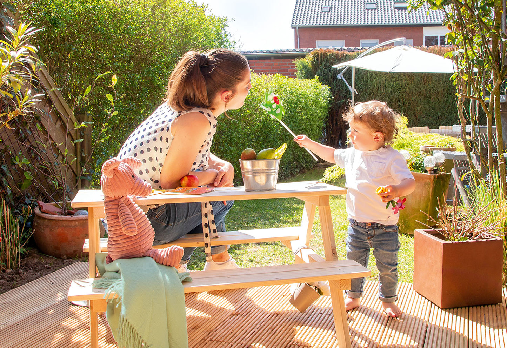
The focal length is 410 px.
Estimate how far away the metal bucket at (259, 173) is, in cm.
195.0
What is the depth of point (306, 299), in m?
2.19
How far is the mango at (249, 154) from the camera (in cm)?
192.0
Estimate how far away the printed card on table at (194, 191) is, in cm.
192.6
